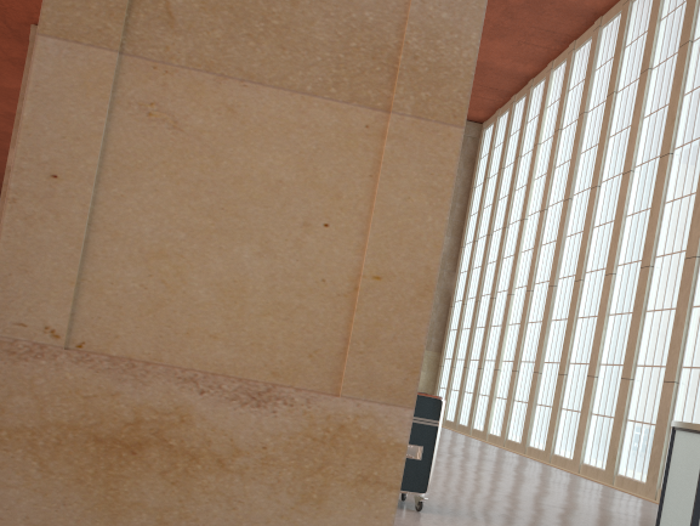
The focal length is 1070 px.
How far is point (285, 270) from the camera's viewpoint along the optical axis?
25.2 ft

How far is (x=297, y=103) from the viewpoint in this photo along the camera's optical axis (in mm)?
7783

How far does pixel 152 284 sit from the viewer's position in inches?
298

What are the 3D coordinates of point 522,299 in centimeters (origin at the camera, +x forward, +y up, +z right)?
(4717, -160, 762)

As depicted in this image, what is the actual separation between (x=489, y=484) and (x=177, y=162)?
14050 millimetres

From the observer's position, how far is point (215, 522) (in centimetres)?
745

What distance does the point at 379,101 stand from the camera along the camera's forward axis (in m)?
7.85

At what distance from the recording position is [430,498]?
15681 millimetres

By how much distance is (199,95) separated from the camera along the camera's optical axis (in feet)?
25.3

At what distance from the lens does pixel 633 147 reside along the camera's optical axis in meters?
36.2

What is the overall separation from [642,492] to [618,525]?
542 inches

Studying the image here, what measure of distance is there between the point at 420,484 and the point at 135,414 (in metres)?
7.01

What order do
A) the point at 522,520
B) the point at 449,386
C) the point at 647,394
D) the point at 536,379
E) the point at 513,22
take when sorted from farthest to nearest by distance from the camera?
the point at 449,386 > the point at 513,22 > the point at 536,379 > the point at 647,394 > the point at 522,520

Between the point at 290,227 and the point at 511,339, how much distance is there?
40831mm

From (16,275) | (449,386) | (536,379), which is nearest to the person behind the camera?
(16,275)

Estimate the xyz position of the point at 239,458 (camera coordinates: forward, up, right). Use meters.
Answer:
(7.50, -1.37, -0.78)

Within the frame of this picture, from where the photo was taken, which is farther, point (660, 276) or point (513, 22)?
point (513, 22)

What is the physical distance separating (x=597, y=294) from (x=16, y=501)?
31801 mm

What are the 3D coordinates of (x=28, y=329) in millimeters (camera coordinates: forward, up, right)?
(7422, -461, -2183)

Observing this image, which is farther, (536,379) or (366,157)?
(536,379)

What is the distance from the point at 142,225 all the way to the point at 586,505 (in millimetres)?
13675

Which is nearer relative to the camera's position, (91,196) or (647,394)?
(91,196)

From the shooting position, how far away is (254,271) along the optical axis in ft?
25.1
